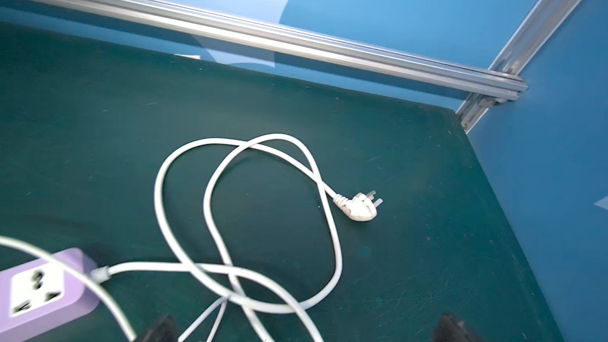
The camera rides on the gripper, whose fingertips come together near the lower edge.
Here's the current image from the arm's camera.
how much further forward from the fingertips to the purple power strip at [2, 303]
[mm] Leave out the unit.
83
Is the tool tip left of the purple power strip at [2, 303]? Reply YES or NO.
NO
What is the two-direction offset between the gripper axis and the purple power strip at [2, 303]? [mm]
left by 240, down by 88
